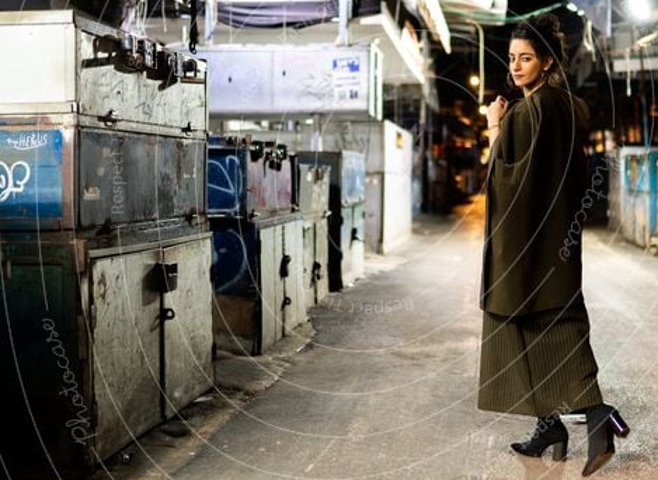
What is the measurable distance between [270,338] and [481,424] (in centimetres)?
253

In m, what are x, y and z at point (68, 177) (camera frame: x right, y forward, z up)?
(-1.23, 3.50, 0.30)

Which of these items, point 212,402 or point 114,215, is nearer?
point 114,215

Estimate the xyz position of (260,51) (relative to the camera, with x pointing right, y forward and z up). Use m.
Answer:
(-1.09, 11.33, 3.03)

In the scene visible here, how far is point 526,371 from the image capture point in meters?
3.32

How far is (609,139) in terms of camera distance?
79.2ft

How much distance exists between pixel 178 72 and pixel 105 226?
110 centimetres

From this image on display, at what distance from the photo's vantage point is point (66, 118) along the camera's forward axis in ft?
11.4

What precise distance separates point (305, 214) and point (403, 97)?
1169 centimetres

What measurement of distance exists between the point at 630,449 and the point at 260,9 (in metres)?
10.1

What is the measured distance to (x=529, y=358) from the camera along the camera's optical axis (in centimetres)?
334

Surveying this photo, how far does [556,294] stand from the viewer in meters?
3.29

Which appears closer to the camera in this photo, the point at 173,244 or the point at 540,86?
the point at 540,86

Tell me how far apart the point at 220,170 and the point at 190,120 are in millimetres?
1197

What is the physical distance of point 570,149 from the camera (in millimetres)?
3341

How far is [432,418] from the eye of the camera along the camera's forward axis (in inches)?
170

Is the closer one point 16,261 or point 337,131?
point 16,261

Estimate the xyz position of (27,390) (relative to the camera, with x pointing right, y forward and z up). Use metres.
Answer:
(-1.46, 3.67, -0.73)

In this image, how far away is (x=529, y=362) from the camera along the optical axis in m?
3.33

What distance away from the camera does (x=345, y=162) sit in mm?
9682

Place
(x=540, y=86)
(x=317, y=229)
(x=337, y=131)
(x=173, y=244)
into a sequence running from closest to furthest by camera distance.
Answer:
1. (x=540, y=86)
2. (x=173, y=244)
3. (x=317, y=229)
4. (x=337, y=131)

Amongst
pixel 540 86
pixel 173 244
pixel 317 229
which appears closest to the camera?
pixel 540 86

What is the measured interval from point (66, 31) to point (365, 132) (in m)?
9.99
